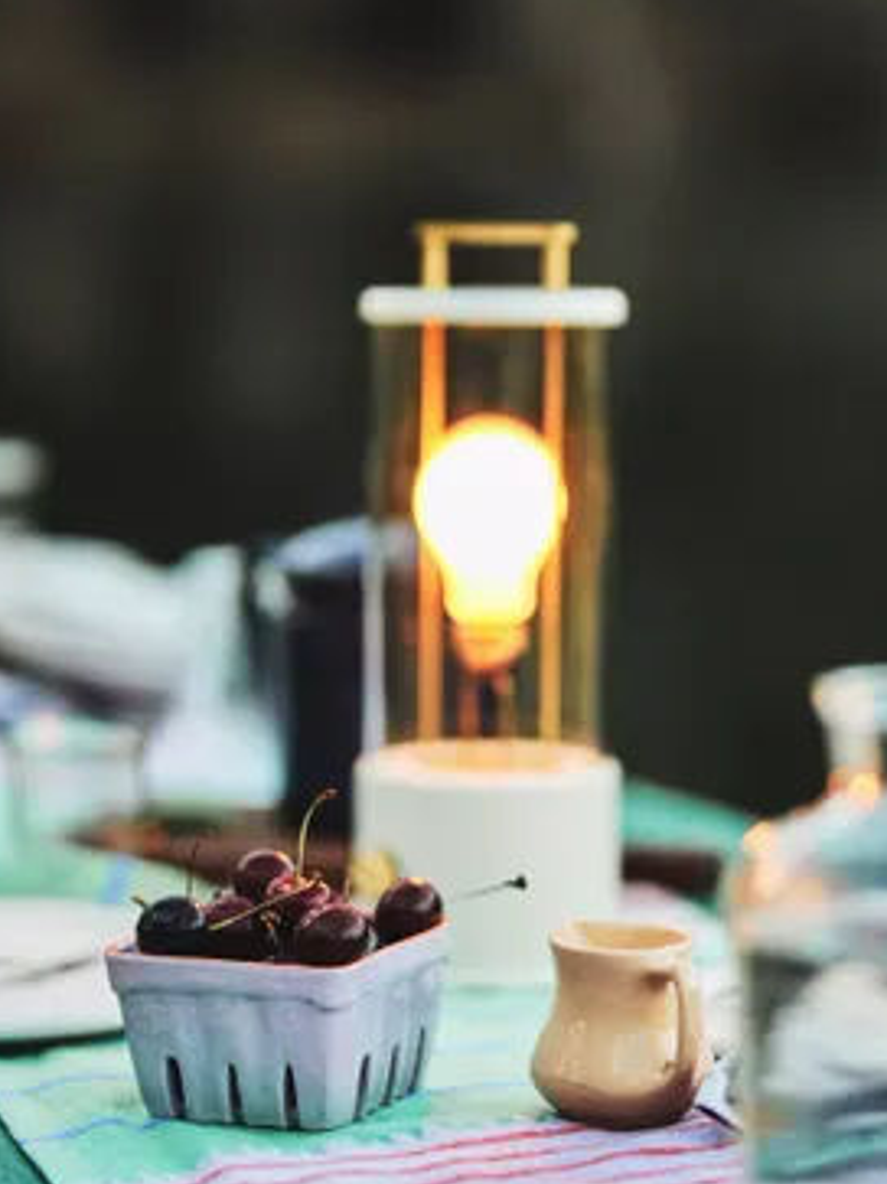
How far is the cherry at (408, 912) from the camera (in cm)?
131.1
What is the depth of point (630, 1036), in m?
1.268
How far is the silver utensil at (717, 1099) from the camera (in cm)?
128.6
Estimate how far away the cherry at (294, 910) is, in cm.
128.2
